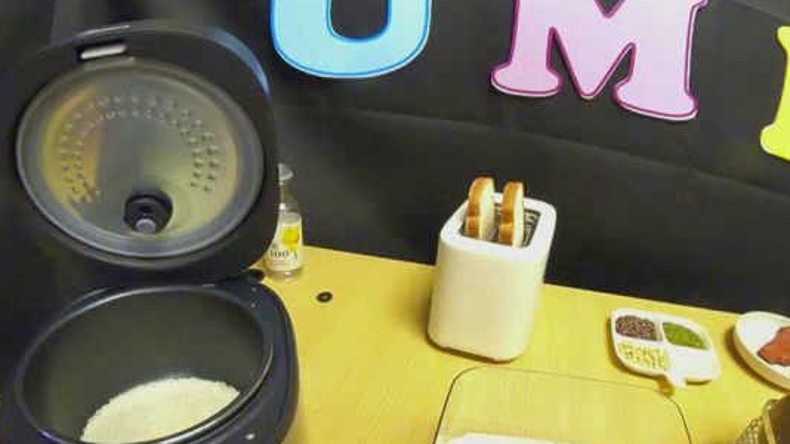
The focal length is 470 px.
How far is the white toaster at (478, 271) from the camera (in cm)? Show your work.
Actual span ≈ 12.1 cm
Edges: (437, 262), (541, 285)
Apparent span = √((541 - 437)² + (285 - 262)²) = 107 px
Depth = focal length · actual span / apparent span = 470 · 12.1 / 107 = 53.1 cm
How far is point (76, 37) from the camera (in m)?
0.214
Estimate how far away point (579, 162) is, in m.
0.721
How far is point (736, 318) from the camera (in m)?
0.656
